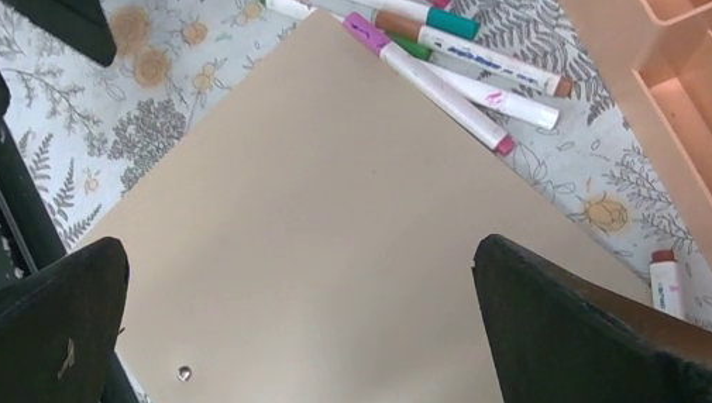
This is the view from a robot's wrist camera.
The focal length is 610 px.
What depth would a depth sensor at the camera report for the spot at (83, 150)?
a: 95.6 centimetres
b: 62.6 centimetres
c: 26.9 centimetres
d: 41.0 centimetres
d
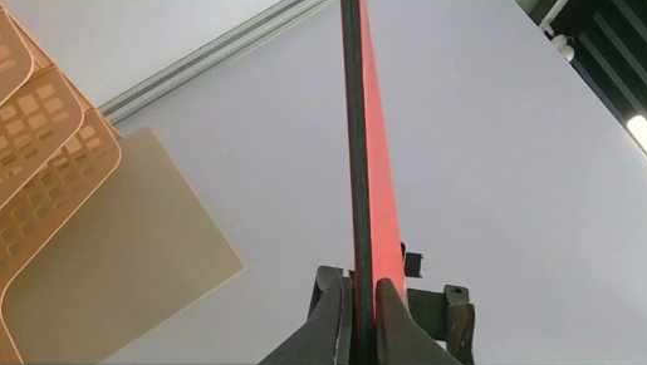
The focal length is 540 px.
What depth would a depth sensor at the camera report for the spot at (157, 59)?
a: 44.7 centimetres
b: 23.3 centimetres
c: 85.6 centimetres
c
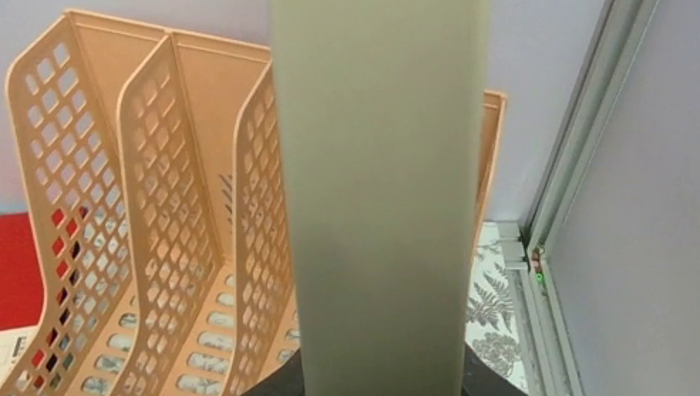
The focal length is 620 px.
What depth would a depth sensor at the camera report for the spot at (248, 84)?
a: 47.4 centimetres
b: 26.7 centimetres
a
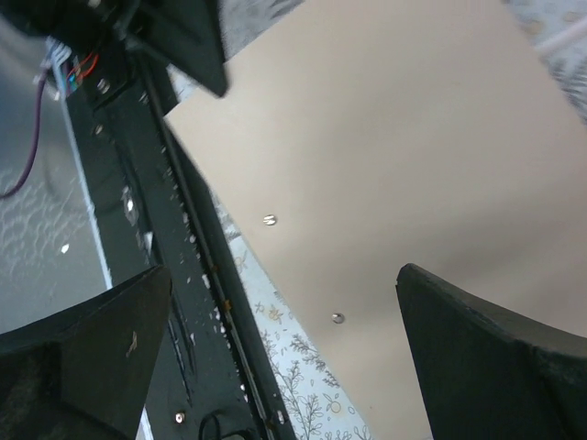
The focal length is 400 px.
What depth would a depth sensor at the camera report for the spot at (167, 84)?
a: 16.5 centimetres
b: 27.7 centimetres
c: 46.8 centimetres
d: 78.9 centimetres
c
